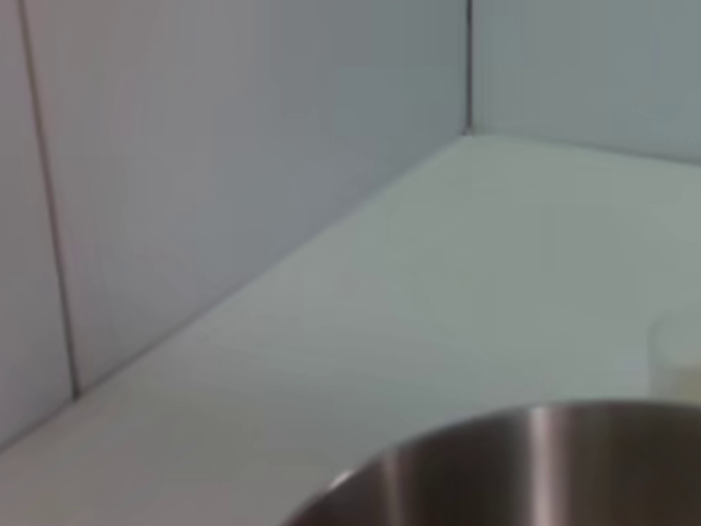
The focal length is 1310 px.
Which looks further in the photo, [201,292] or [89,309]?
[201,292]

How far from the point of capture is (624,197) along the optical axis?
79.4 cm

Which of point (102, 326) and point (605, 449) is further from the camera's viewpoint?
point (102, 326)

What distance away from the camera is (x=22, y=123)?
53.5 centimetres

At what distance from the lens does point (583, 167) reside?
841mm

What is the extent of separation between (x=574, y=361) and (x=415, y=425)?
0.093 m

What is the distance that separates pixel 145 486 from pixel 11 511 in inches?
1.99

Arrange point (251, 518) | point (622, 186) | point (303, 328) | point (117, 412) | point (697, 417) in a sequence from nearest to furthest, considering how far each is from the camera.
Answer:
point (697, 417) → point (251, 518) → point (117, 412) → point (303, 328) → point (622, 186)

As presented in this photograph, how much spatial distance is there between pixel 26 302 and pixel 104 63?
0.347ft

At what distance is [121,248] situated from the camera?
0.603 metres

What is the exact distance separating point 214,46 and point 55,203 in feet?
0.401

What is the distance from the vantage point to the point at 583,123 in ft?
2.846

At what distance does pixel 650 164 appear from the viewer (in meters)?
0.842

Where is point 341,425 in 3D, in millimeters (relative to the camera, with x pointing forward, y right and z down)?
(569, -4, 70)

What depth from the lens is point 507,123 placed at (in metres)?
0.893

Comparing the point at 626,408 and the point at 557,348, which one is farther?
the point at 557,348

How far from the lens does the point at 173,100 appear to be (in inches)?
24.12

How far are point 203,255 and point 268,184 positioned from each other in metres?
0.061

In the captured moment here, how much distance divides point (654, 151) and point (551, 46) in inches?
3.84

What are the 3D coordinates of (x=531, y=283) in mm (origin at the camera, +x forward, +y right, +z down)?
(689, 96, 11)

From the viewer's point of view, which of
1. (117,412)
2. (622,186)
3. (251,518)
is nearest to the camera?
(251,518)

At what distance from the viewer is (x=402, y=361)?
0.618 meters

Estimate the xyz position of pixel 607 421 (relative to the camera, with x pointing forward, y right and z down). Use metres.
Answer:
(0.402, 0.079, 0.049)
